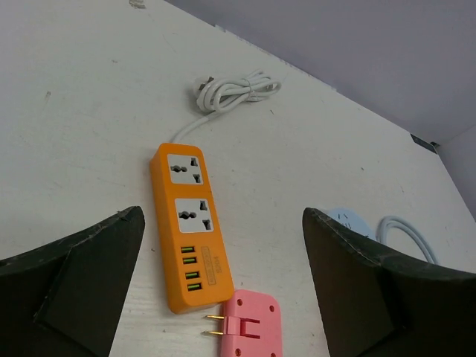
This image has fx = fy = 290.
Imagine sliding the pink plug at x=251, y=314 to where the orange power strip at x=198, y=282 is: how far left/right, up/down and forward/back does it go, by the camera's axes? 1.8 inches left; 1.5 inches up; 1.0 inches back
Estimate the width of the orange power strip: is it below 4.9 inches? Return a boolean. true
